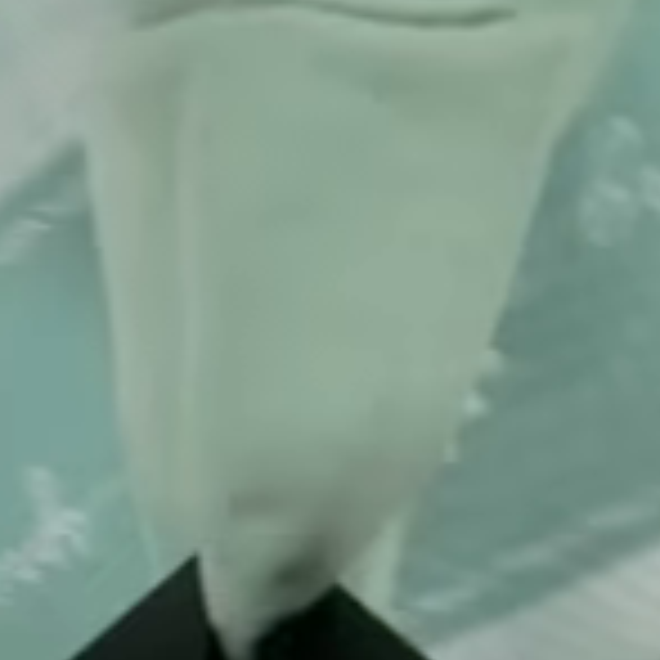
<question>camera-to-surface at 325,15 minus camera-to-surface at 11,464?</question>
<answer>about -0.069 m</answer>
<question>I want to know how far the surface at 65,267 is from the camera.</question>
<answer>about 0.416 m</answer>
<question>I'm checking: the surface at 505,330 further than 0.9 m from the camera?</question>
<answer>no</answer>
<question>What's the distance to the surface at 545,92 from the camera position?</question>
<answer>about 0.367 m</answer>
